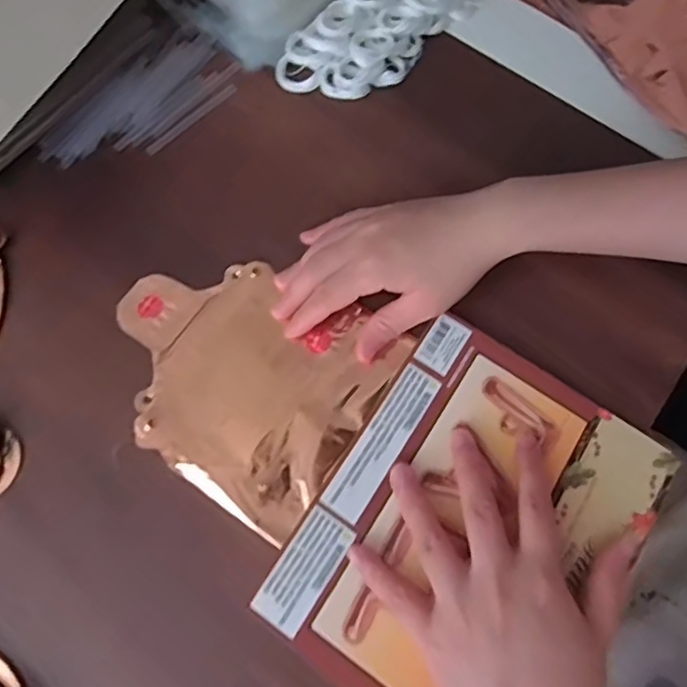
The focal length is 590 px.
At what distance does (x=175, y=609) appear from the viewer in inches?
13.51

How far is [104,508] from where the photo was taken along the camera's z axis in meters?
0.359

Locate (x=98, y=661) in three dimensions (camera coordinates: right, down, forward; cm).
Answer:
(-11.9, 15.6, 34.2)

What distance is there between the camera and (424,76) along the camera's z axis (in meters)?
0.407

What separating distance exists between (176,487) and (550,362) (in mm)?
225

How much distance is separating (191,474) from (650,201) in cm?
30.2

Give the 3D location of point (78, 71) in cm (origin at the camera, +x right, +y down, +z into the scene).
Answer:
(-18.4, -19.1, 41.7)

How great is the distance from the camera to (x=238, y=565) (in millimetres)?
343

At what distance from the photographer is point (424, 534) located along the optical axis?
319mm

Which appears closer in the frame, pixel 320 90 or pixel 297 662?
pixel 297 662

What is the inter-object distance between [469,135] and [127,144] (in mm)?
237

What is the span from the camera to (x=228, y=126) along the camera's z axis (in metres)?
0.415

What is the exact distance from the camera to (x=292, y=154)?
404mm

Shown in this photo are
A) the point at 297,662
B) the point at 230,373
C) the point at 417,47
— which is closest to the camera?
the point at 297,662

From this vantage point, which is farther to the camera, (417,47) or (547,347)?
(417,47)

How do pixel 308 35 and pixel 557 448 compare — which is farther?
pixel 308 35

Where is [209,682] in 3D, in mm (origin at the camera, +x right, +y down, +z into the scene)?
(-64, 166, 335)

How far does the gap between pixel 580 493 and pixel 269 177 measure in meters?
0.278

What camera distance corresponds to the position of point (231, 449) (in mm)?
359

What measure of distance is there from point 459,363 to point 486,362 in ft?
0.052

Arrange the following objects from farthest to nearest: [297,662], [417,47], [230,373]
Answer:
[417,47] → [230,373] → [297,662]

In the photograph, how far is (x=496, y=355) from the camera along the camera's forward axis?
0.350 metres

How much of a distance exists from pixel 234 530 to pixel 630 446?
22.6 centimetres
